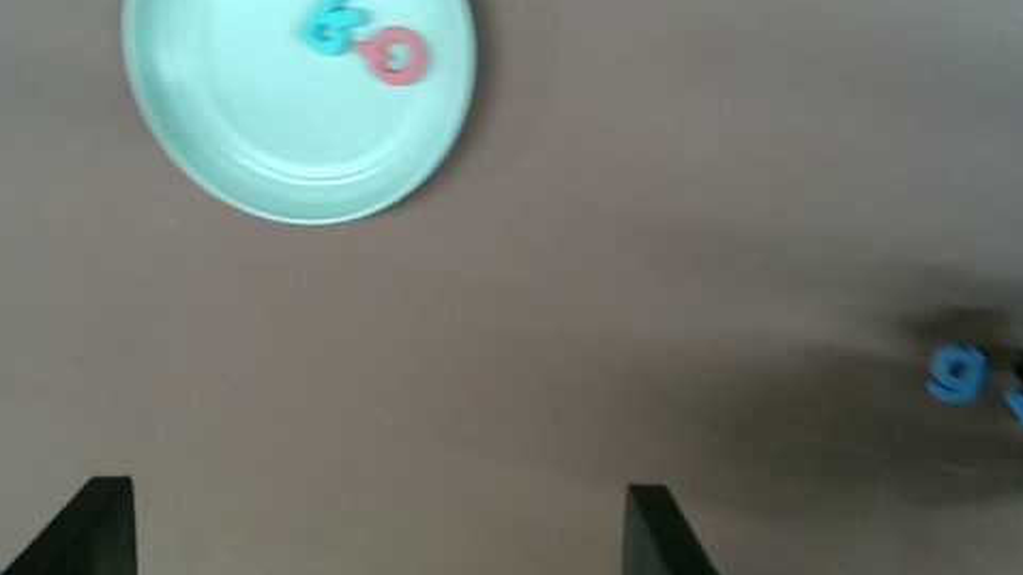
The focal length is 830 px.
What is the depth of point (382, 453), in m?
0.56
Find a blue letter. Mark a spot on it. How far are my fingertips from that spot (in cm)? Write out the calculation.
Where the fingertips would meet: at (381, 525), depth ~ 16.4 cm
Blue letter: at (957, 374), depth ~ 46.7 cm
Forward = object depth - fingertip depth = 46.7 - 16.4 = 30.3 cm
Right of the fingertips ~ 30.7 cm
Down from the fingertips ~ 3.0 cm
Total distance = sqrt(forward**2 + right**2 + down**2) = sqrt(30.3**2 + 30.7**2 + 3.0**2) = 43.2 cm
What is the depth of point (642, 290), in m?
0.49
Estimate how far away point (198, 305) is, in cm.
55.4
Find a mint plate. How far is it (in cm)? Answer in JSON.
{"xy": [234, 74], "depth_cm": 49.0}
